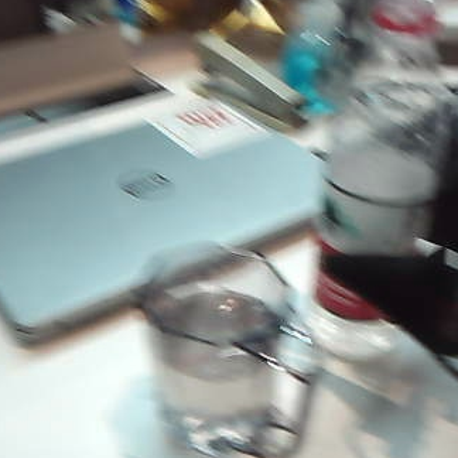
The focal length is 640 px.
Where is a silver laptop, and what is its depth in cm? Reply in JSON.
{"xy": [60, 229], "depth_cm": 51.2}
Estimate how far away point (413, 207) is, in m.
0.361
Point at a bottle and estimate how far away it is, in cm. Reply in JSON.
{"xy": [389, 133], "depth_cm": 33.6}
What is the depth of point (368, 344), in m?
0.429
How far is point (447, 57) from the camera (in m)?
0.826
